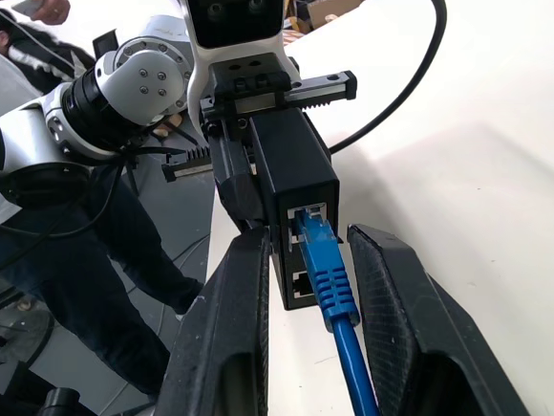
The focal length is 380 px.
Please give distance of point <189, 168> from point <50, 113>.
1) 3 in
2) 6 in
2)
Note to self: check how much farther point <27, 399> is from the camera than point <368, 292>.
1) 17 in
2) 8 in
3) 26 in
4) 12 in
1)
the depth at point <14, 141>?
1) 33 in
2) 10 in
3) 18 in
2)
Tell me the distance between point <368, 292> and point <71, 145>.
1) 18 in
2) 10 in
2)
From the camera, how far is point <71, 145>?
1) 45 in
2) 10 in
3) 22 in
2)
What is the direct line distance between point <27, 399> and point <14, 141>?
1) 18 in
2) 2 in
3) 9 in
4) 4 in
1)
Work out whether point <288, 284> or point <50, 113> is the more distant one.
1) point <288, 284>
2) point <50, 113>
2)
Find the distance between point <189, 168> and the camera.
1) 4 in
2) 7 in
2)
